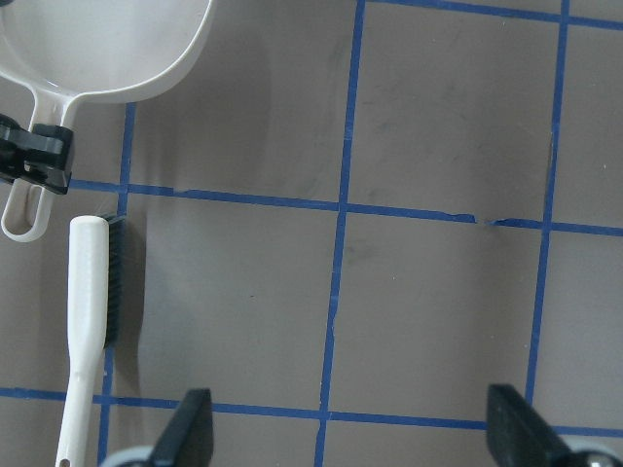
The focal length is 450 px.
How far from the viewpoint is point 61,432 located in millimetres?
433

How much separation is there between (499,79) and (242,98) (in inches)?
11.47

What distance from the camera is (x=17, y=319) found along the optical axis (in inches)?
19.58

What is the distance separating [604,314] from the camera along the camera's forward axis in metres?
0.523

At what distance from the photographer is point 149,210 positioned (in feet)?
1.638

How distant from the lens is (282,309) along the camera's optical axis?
50.8 centimetres

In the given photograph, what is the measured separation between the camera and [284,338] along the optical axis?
0.509m

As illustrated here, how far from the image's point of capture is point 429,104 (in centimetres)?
50.8

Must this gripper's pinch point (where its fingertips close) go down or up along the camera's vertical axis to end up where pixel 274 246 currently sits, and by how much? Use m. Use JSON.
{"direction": "up", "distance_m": 0.042}

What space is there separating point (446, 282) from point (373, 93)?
23.0 cm

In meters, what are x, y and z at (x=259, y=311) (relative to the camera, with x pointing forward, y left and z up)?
(0.507, 0.065, -0.092)

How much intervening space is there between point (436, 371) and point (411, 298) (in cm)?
9.0

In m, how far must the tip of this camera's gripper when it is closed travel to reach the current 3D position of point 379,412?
0.390

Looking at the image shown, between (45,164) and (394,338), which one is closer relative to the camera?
(45,164)

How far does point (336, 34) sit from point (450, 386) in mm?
421

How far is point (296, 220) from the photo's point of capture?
506 mm

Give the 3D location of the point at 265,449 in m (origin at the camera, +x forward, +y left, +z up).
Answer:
(0.511, 0.059, -0.249)

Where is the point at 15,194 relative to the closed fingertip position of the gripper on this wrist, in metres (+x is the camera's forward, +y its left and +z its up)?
(0.178, 0.239, 0.087)

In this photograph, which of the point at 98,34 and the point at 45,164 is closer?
the point at 45,164

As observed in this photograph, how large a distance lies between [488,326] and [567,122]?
252 mm

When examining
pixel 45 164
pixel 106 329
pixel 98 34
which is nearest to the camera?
pixel 45 164

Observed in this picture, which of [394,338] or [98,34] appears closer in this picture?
[98,34]

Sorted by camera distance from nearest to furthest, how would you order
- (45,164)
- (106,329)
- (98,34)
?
(45,164) → (98,34) → (106,329)

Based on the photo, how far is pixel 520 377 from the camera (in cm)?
52.1

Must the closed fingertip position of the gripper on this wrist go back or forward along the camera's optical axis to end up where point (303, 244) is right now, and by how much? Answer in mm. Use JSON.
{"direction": "forward", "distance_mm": 348}

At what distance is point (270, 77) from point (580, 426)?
54.1cm

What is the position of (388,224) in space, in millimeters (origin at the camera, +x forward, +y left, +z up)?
(510, -81, 7)
